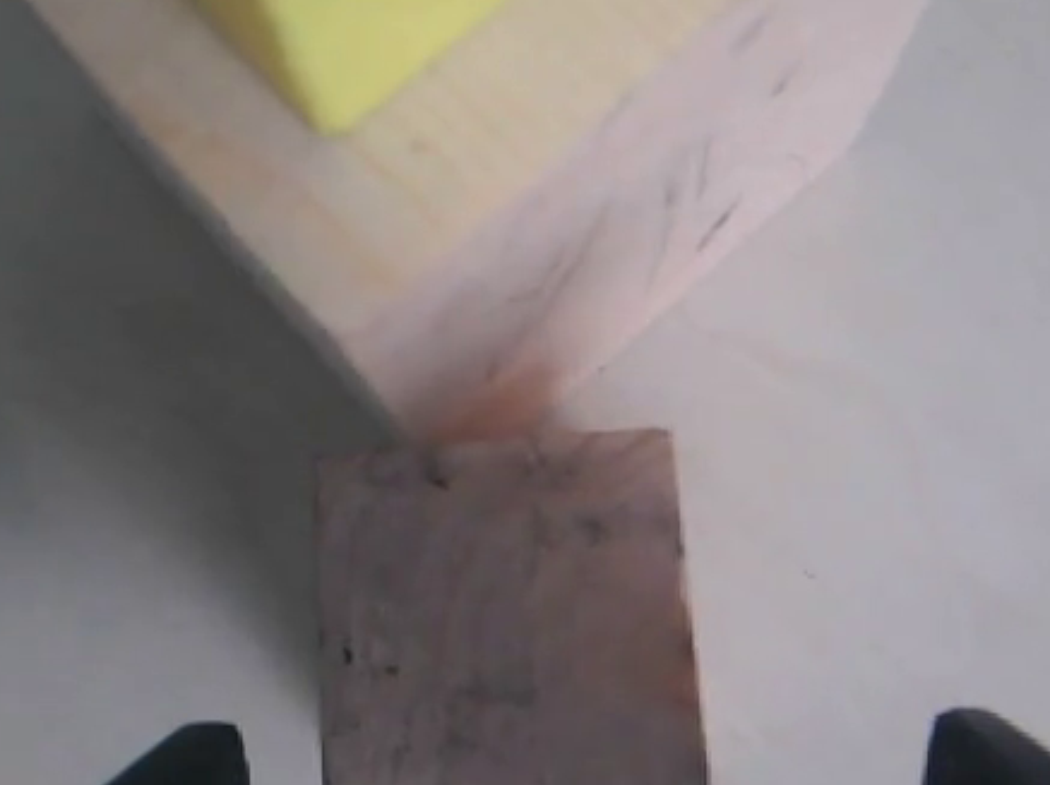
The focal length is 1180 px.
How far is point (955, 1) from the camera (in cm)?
17.7
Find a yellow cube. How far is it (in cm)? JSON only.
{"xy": [339, 22], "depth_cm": 7.6}
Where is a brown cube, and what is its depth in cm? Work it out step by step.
Position in the image: (510, 639)
Opposite edges: (322, 645), (689, 617)
Size in the image = √((689 - 322)² + (645 - 617)²) = 368 px
Actual size ≈ 3.7 cm
Depth = focal length · actual size / size in the image = 1180 · 3.7 / 368 = 11.9 cm
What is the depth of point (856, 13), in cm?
11.9
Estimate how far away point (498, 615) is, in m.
0.120
